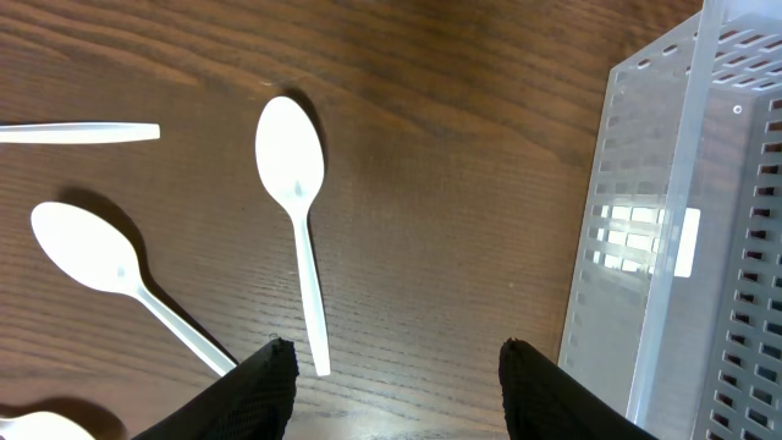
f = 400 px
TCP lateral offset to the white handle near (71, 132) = left: 19 centimeters
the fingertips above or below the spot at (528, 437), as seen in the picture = above
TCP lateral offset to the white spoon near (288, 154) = left: 6 centimeters
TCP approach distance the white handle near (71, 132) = 15 centimeters
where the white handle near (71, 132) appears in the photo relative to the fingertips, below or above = above
